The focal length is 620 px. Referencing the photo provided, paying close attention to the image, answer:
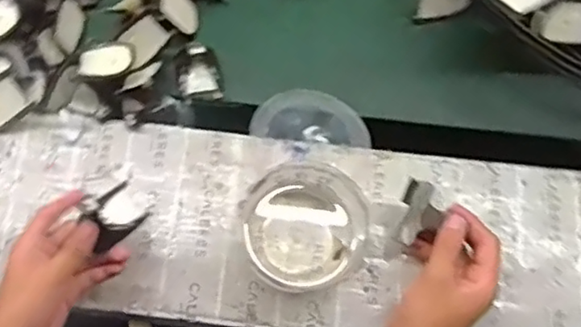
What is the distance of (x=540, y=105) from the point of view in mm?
726

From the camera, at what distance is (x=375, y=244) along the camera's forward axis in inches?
24.63

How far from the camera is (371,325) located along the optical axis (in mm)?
594

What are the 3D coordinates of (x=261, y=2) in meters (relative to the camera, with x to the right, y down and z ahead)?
(-0.038, -0.183, 0.742)

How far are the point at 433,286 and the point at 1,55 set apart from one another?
1.624 feet

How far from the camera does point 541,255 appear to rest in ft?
2.111

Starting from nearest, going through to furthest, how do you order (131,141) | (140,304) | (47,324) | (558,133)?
1. (47,324)
2. (140,304)
3. (131,141)
4. (558,133)

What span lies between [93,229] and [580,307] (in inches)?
18.15

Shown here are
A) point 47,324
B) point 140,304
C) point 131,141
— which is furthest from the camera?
point 131,141

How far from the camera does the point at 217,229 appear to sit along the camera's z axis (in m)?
0.604

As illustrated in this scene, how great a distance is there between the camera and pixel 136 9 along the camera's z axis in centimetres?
66.8

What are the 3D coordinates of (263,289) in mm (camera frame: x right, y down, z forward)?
(-28, 122, 592)

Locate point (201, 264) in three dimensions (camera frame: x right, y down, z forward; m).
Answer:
(-0.088, 0.099, 0.592)

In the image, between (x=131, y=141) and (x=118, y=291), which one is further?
(x=131, y=141)

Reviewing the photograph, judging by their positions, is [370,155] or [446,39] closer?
[370,155]

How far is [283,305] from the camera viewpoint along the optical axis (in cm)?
59.1

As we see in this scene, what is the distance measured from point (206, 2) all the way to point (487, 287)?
1.402 ft

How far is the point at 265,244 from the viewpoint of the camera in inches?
23.32

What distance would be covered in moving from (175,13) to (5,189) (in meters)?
0.259

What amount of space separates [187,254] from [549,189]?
0.364 metres

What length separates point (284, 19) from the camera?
0.746 m

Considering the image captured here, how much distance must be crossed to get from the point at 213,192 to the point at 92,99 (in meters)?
0.178

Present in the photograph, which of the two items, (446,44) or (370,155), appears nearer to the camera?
(370,155)
